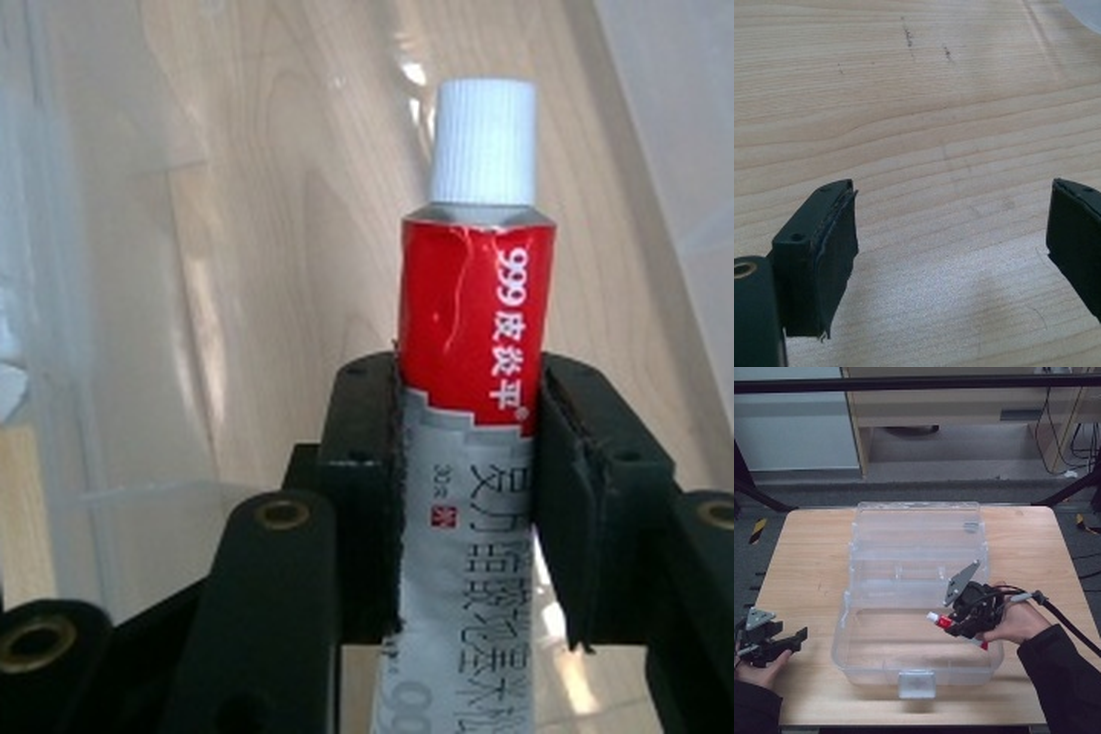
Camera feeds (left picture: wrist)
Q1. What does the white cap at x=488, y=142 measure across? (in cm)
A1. Around 1.4 centimeters, I'd say.

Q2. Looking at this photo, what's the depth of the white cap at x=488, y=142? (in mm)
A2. Somewhere near 91 millimeters.

